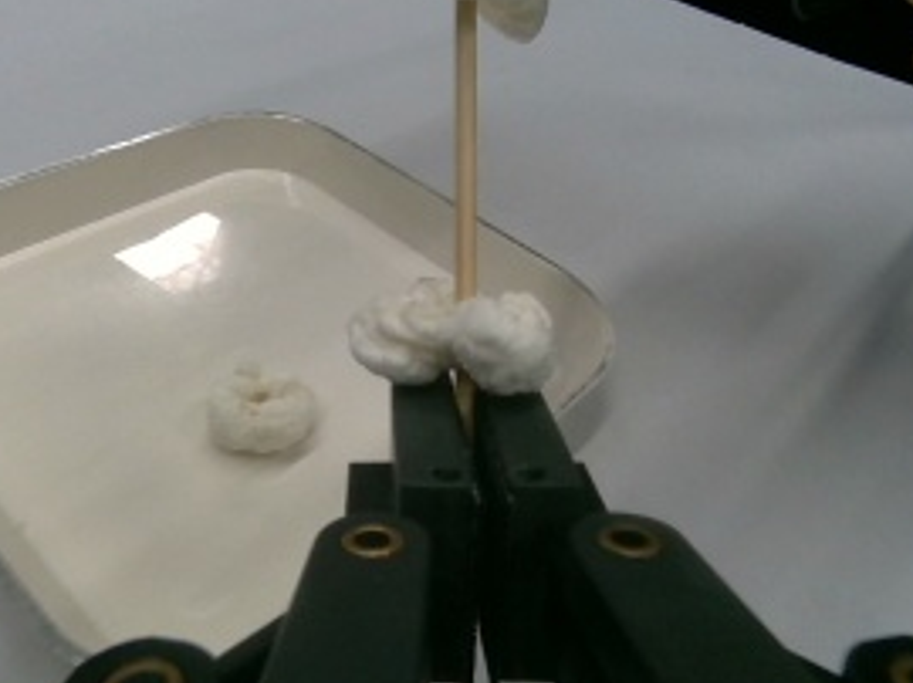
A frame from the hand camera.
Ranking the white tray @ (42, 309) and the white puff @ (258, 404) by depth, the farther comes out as the white tray.
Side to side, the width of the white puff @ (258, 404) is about 0.9 inches.
